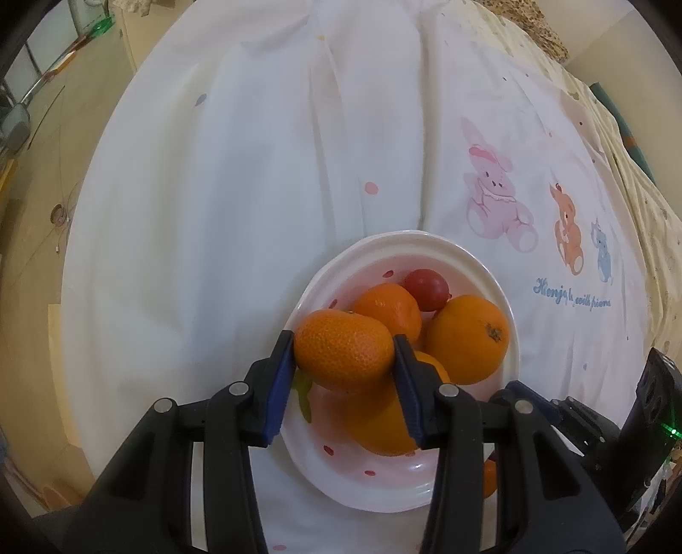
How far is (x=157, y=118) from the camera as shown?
125 mm

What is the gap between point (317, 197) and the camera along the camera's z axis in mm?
168

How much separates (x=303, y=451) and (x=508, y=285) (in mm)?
219

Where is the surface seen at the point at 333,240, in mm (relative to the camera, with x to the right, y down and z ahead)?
(-6, -21, 167)

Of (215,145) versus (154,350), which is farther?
(215,145)

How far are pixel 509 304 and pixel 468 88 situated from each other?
29.0 cm

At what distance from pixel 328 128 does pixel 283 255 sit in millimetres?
108

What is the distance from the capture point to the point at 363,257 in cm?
15.8

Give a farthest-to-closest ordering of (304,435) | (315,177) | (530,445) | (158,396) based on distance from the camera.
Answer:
(315,177), (304,435), (158,396), (530,445)

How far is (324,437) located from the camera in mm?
135

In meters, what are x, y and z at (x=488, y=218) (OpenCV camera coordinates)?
(0.141, -0.053, 0.223)

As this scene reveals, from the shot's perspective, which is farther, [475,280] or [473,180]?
[473,180]

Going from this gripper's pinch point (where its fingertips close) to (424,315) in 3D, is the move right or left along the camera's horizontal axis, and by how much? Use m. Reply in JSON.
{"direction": "right", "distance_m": 0.056}

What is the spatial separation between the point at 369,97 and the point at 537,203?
239 millimetres

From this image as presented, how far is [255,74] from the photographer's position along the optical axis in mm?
146

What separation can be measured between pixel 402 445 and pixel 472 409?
71 millimetres

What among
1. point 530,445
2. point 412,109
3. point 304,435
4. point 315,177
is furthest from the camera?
point 412,109

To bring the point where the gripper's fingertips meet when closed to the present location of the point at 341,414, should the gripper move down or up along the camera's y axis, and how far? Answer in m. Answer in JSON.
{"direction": "down", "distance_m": 0.052}

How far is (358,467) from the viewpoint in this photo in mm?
138

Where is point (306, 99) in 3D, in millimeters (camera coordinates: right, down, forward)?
(-29, -140, 176)

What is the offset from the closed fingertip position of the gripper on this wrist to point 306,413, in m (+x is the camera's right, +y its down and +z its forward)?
(-0.020, 0.044, 0.002)

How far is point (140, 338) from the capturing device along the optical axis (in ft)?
0.33

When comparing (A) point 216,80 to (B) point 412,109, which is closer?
(A) point 216,80

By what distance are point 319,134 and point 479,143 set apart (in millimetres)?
191

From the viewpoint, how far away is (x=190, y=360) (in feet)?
0.35

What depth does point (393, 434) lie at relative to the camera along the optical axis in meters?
0.11

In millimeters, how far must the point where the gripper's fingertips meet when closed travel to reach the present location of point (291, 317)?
29
